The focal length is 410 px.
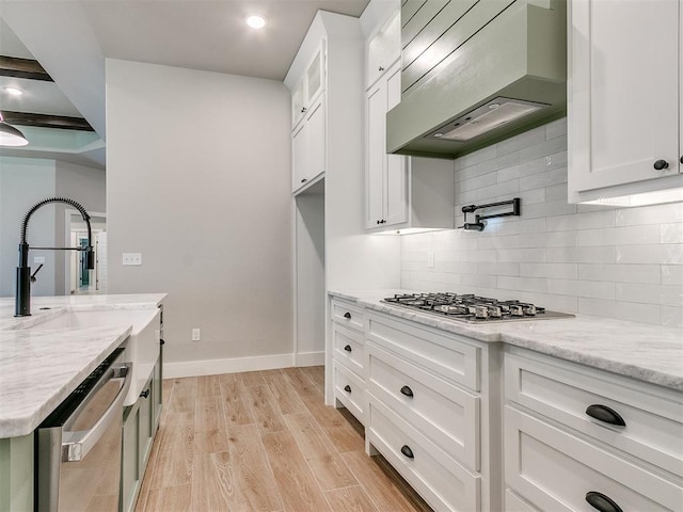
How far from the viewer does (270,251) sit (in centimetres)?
425

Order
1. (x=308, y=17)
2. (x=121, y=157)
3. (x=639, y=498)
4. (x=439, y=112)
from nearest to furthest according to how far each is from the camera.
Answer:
(x=639, y=498)
(x=439, y=112)
(x=308, y=17)
(x=121, y=157)

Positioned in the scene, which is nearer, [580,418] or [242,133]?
[580,418]

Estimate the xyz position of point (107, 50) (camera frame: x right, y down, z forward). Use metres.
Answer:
(-2.08, -1.83, 3.64)

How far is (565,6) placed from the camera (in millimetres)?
1506

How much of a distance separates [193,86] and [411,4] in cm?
254

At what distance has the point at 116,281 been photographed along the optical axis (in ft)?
12.4

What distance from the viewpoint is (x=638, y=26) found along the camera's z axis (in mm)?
1229

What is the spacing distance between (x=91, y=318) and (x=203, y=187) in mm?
2124

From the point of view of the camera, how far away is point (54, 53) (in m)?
3.58

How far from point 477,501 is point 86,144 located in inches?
285

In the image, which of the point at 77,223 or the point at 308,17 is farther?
the point at 77,223

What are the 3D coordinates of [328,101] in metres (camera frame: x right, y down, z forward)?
(-0.10, -1.18, 3.13)

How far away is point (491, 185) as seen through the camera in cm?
231

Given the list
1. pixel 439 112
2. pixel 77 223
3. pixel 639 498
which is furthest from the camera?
pixel 77 223

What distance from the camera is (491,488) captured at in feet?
4.60

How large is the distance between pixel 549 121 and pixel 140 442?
2425 millimetres

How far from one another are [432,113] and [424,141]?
0.33m

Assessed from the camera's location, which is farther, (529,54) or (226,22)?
(226,22)

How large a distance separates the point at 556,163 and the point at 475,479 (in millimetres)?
1395

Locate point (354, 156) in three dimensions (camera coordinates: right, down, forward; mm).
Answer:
(104, -775, 3186)

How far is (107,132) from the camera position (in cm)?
378

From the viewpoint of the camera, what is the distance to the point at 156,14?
3111 millimetres
